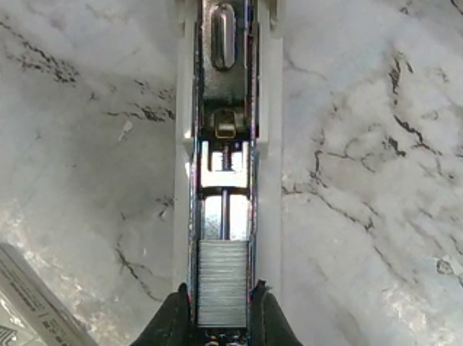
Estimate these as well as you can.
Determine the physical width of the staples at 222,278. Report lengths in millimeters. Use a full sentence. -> To grasp the staples at 222,278, the gripper must open about 12 mm.
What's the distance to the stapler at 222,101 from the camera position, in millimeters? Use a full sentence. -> The camera is separated from the stapler at 222,101 by 135 mm.
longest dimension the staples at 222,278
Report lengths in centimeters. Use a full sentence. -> The physical length of the staples at 222,278 comes to roughly 2.1 cm.
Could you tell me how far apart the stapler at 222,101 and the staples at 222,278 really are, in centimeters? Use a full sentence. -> The estimated distance from the staples at 222,278 to the stapler at 222,101 is 4.2 cm.
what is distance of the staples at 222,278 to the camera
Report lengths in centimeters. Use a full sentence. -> Looking through the camera, the staples at 222,278 is about 13.8 cm away.
